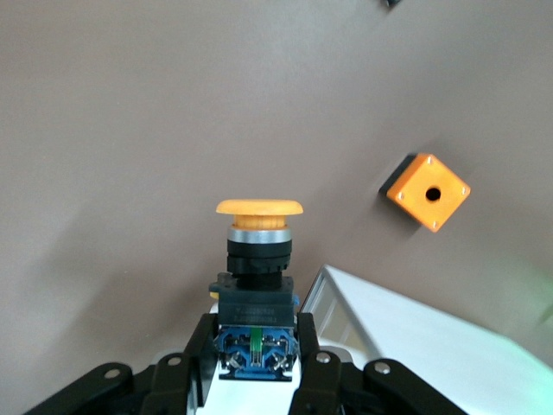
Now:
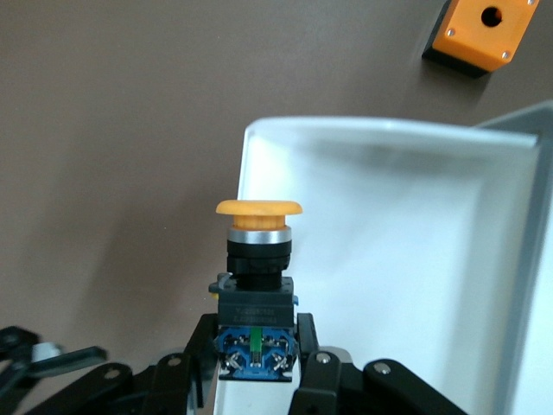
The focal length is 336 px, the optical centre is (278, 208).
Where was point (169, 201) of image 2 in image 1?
[134, 249]
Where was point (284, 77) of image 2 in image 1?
[262, 173]
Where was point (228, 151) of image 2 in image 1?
[197, 221]
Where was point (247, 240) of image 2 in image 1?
moved
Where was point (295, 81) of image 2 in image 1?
[271, 180]
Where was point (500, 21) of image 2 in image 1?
[438, 199]
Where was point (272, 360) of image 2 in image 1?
moved
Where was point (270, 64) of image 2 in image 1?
[253, 159]
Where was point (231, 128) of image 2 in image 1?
[204, 203]
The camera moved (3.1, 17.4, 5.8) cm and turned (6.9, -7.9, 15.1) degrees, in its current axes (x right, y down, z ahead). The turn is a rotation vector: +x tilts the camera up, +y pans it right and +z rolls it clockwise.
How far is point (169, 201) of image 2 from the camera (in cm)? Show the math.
Same point in image 1: (134, 249)
Lens distortion: small
Corrected for the turn = (134, 249) rotated by (-6.9, 7.9, -15.1) degrees = (203, 318)
Disparity in y = 318 - 201 = 117 px
Pixels from centre = 318 - 208 = 110 px
Depth = (focal length · move down - pixels from centre · move ahead) / disparity = (336 · 17.4 - 110 · 5.8) / 117 = (5846.4 - 638) / 117 = 5208.4 / 117 = 44.5 cm
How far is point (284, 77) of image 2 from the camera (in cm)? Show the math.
Same point in image 1: (262, 173)
Lens distortion: small
Corrected for the turn = (262, 173) rotated by (-6.9, 7.9, -15.1) degrees = (305, 212)
Disparity in y = 212 - 77 = 135 px
Pixels from centre = 212 - 208 = 4 px
Depth = (focal length · move down - pixels from centre · move ahead) / disparity = (336 · 17.4 - 4 · 5.8) / 135 = (5846.4 - 23.2) / 135 = 5823.2 / 135 = 43.1 cm
